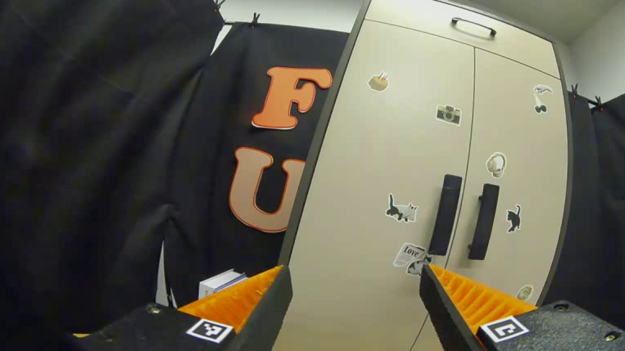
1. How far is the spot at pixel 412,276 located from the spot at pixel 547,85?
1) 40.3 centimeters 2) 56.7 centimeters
2
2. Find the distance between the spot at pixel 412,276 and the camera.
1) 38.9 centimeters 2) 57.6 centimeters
1
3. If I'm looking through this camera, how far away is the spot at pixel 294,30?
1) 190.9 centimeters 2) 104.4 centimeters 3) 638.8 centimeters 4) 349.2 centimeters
2
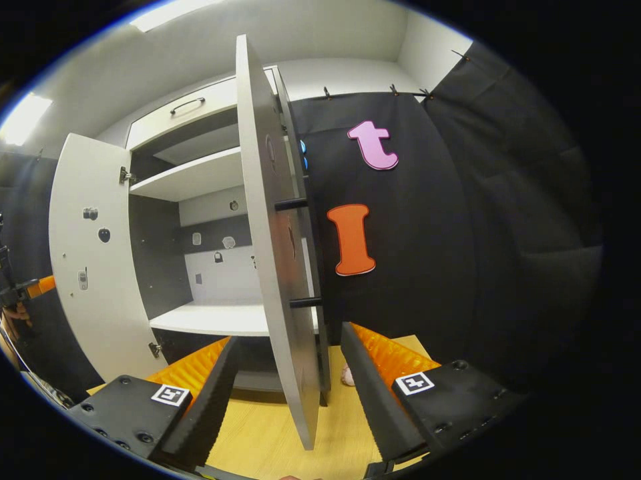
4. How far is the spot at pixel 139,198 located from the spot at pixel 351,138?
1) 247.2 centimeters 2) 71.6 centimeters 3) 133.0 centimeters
2
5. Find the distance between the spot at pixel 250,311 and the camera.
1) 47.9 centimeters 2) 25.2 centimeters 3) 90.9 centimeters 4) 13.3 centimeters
1
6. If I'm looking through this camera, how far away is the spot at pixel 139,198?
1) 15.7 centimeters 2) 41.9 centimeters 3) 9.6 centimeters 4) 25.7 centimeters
2
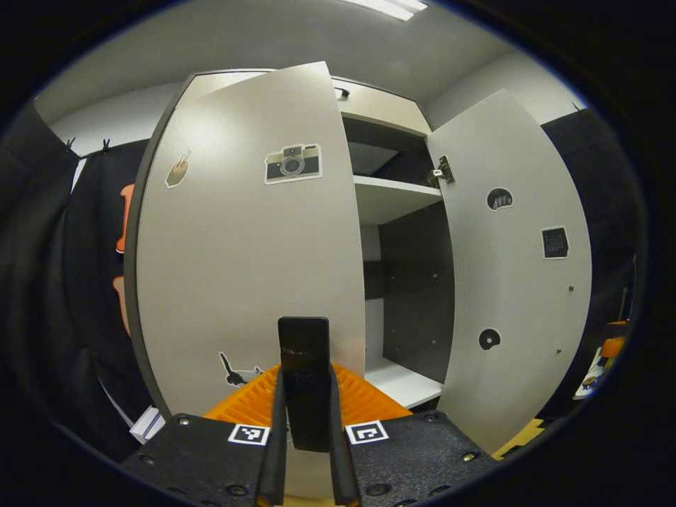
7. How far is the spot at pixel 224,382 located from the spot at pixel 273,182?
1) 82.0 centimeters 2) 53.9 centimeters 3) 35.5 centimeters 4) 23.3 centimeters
4
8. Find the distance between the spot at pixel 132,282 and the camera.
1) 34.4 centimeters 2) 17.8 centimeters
2
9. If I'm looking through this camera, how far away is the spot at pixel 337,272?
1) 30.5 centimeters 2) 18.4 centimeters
2
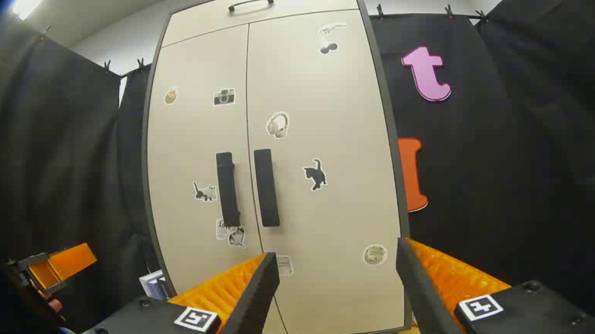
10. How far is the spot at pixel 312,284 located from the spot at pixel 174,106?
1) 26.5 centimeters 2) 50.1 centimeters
2
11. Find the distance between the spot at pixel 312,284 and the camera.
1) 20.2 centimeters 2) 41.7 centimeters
2
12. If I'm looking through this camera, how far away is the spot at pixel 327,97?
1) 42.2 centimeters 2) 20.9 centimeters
1
